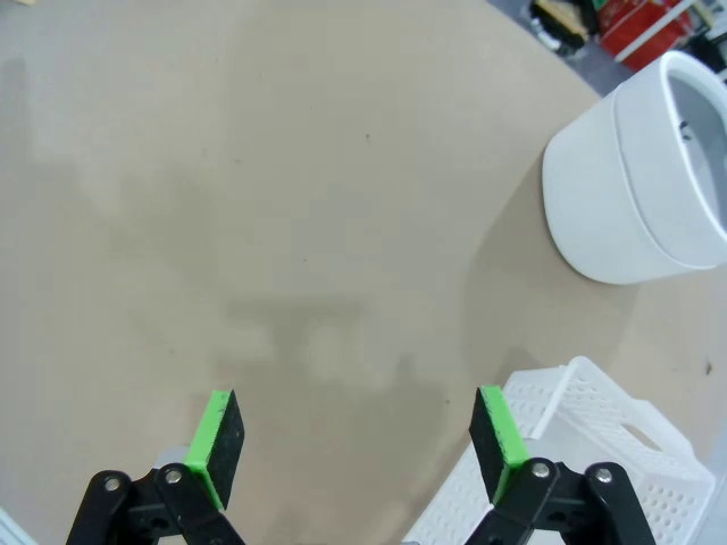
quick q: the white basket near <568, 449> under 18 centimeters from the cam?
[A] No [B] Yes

[A] No

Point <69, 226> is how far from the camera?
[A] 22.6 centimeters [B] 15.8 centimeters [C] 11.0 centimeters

[A] 22.6 centimeters

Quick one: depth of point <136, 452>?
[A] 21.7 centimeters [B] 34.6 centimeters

[A] 21.7 centimeters

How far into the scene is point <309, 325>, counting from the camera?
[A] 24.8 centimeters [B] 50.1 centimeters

[A] 24.8 centimeters

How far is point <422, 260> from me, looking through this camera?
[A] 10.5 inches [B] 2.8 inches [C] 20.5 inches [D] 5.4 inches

[A] 10.5 inches

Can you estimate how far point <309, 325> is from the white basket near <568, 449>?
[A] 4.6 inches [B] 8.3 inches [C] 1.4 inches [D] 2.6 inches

[B] 8.3 inches

